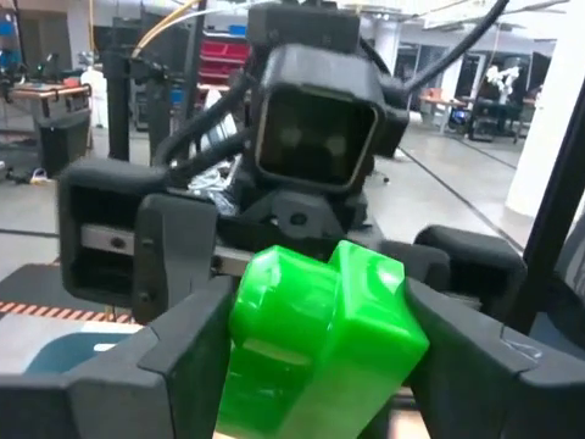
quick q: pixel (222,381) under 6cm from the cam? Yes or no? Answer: no
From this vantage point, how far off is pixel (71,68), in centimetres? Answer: 460.5
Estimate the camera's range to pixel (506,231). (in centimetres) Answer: 372.2
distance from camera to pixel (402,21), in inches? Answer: 194.8
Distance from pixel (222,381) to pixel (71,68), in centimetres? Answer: 553.9
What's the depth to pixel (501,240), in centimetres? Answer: 17.1
